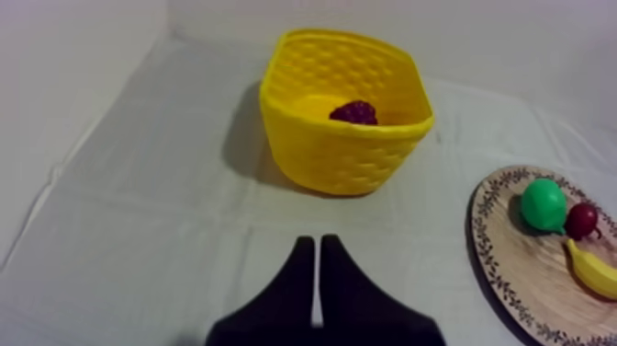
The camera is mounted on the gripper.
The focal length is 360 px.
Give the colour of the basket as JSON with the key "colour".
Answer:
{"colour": "yellow"}
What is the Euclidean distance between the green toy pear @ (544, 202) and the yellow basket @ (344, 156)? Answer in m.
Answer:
Looks like 0.273 meters.
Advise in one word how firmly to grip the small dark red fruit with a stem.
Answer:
Gently
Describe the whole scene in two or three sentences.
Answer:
A yellow basket with a dark purple item inside stands on a pale, cloth-like surface. To the right, a round plate with a patterned rim holds a green item, a small dark red fruit and a banana. The dark tips of a gripper reach in from the bottom edge.
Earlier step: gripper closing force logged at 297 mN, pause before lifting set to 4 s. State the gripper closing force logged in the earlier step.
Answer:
297 mN
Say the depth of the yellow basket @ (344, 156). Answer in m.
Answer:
0.365 meters.
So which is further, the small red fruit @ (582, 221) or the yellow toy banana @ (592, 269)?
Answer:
The small red fruit sits farther back.
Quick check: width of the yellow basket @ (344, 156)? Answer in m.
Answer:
Just about 0.178 meters.
